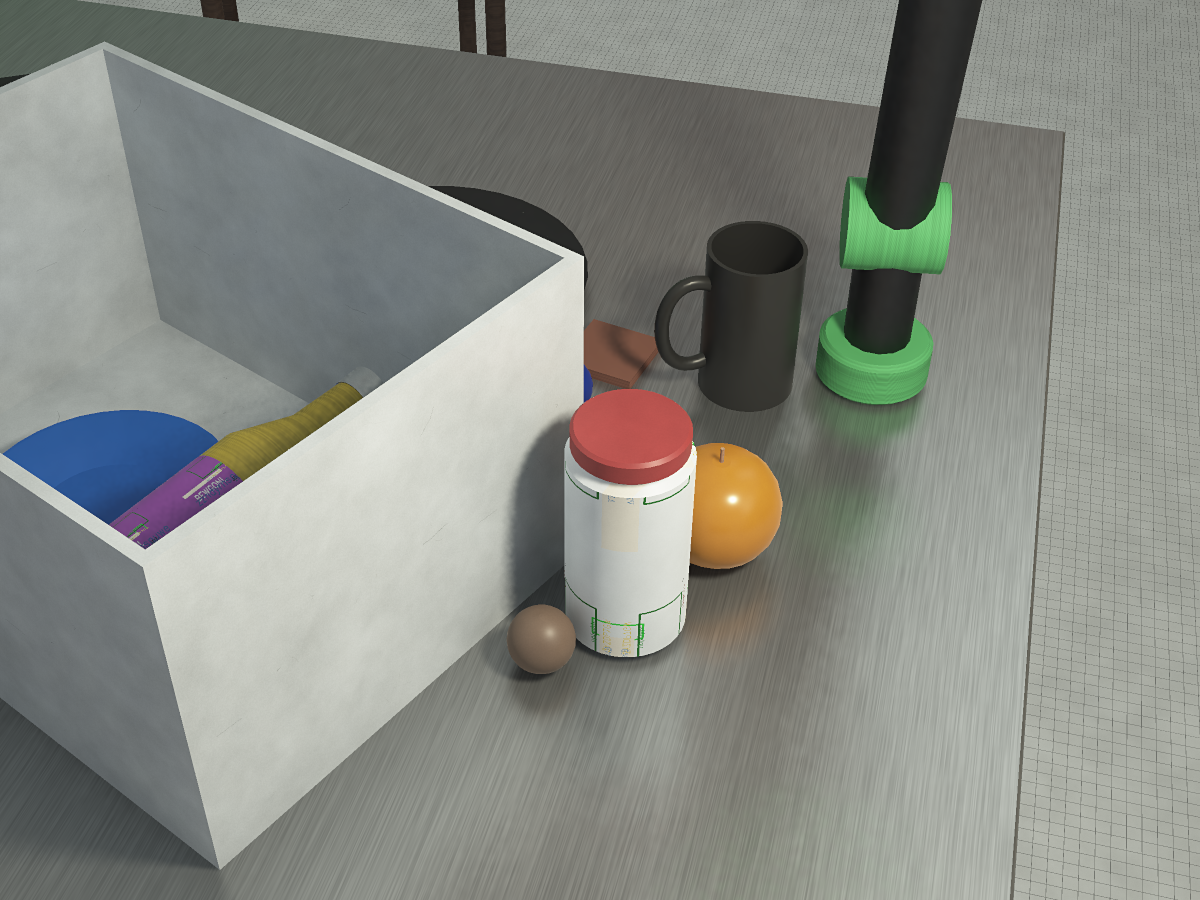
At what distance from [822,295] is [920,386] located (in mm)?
134

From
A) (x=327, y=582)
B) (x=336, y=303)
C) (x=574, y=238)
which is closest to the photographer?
(x=327, y=582)

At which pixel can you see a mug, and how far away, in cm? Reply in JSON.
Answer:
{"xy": [743, 315], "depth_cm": 103.5}

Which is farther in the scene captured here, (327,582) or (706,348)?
(706,348)

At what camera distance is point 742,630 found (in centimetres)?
93.2

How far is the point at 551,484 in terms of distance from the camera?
36.01 inches

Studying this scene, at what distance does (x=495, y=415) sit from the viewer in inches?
32.80

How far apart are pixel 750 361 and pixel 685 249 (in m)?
0.210

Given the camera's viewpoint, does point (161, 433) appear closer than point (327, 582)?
No

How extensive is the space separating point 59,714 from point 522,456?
284mm

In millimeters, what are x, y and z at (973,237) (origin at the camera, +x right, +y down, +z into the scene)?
(301, -171, 1258)

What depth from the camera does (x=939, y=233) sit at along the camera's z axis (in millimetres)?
1009

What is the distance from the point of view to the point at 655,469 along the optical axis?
818 millimetres

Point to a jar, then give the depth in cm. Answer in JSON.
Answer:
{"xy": [628, 521], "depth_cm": 83.6}

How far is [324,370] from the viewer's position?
3.441ft

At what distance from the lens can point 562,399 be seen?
0.884 m

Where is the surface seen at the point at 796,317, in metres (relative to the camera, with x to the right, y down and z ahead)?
(0.133, -0.089, 1.053)

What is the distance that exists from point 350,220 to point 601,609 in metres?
0.280

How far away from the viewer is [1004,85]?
279.6cm
